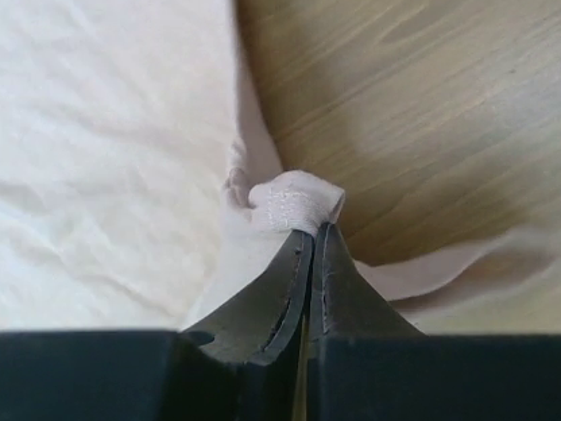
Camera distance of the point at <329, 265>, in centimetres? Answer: It's about 11.1 centimetres away.
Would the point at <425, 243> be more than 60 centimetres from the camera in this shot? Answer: No.
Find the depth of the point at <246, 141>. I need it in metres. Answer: Roughly 0.308 metres from the viewpoint.
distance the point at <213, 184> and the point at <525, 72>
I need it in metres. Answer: roughly 0.190 metres
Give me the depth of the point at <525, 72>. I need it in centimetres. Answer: Estimated at 25.7 centimetres.
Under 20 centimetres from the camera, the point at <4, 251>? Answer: No.
